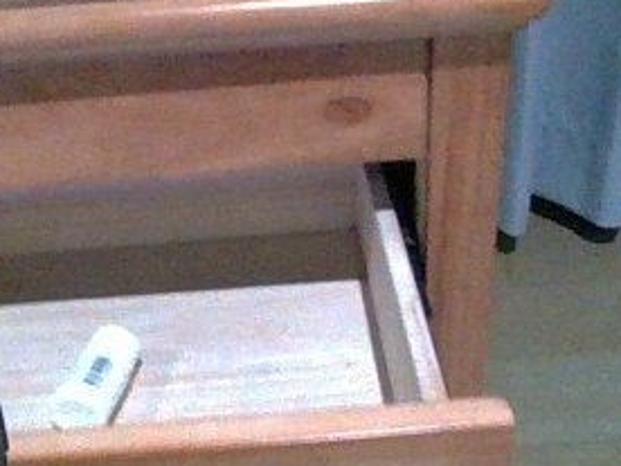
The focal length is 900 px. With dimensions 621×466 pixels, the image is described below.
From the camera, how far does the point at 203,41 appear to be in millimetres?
393

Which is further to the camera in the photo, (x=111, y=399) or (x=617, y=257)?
(x=617, y=257)

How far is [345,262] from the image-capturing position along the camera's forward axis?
0.554m

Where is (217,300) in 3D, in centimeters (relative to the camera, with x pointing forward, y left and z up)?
(52.6, 5.5, -4.0)

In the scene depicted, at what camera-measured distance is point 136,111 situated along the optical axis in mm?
418

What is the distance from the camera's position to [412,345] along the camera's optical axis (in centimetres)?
38.6

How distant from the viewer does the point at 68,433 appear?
11.78 inches

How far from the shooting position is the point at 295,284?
0.536 m

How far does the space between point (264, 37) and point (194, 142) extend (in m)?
0.066

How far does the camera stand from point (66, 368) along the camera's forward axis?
18.99 inches

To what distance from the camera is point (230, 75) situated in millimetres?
412

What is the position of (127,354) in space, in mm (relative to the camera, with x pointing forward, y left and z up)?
(463, 95, -63)

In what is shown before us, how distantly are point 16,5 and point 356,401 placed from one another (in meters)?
0.248

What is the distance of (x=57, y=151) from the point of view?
427 mm

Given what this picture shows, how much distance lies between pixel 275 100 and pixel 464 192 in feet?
0.353

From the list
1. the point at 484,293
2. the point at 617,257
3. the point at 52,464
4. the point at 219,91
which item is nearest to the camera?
the point at 52,464

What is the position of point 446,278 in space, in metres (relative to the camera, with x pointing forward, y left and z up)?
(0.479, -0.072, -0.024)

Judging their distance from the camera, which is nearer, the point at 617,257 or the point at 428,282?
the point at 428,282

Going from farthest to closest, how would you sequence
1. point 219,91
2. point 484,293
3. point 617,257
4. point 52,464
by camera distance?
point 617,257
point 484,293
point 219,91
point 52,464

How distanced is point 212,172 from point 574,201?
756 mm

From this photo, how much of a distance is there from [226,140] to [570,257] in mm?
729

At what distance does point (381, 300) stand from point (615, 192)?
671 mm
